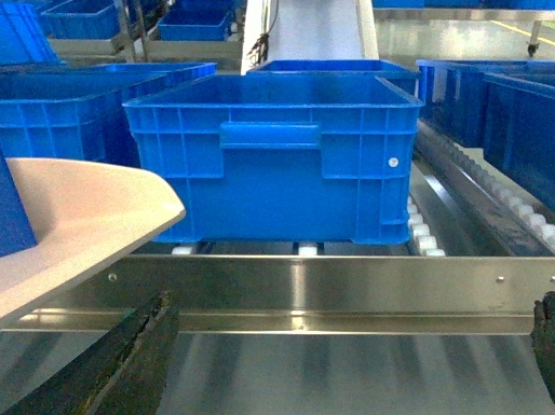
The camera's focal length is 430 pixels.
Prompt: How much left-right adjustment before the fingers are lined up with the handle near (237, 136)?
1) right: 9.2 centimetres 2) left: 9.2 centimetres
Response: 2

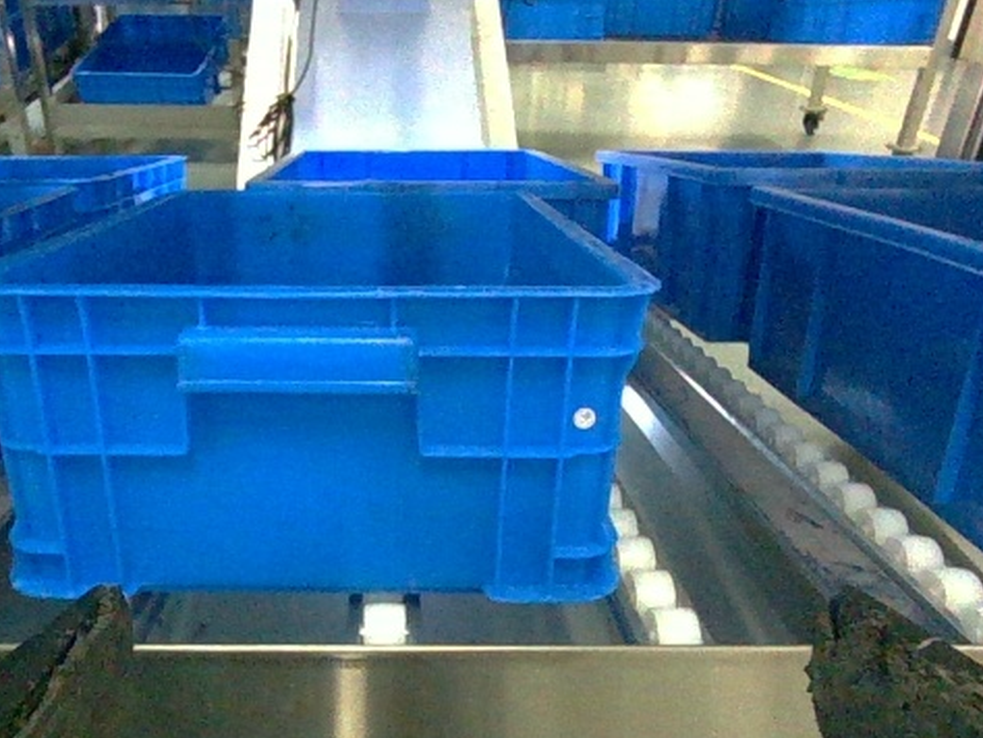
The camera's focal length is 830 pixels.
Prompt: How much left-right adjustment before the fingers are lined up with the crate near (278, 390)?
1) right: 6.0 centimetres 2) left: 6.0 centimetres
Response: 2

